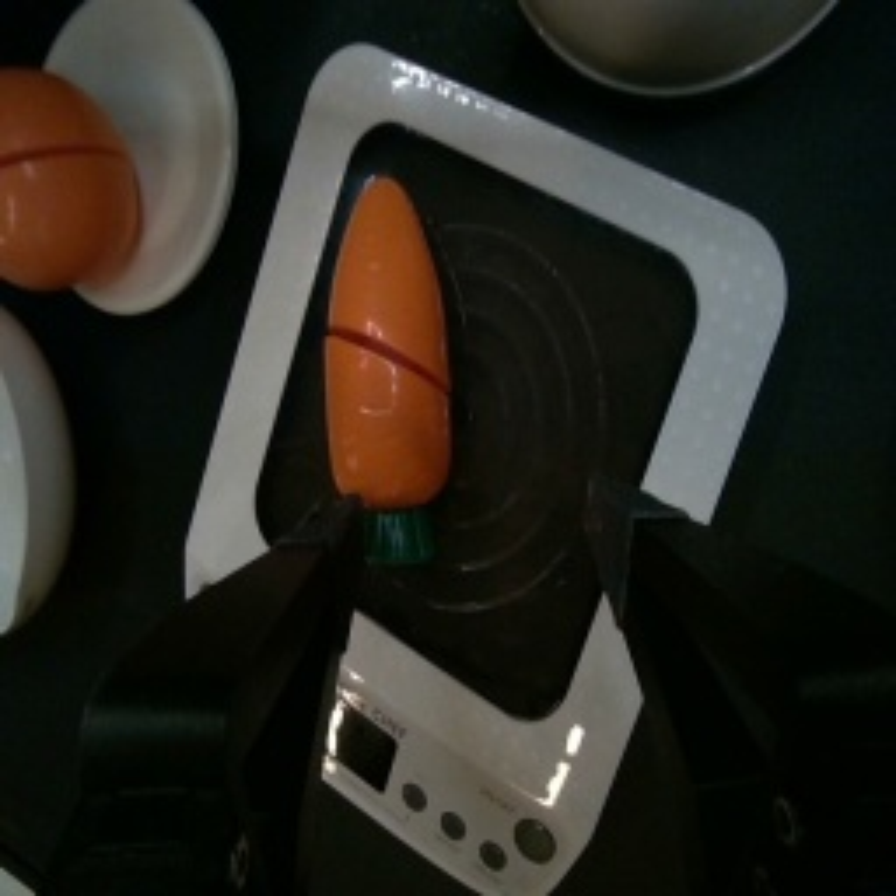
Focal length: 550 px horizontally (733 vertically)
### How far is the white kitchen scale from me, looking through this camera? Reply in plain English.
Looking through the camera, the white kitchen scale is about 160 mm away.

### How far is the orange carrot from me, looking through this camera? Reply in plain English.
Looking through the camera, the orange carrot is about 164 mm away.

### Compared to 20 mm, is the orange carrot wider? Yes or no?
Yes.

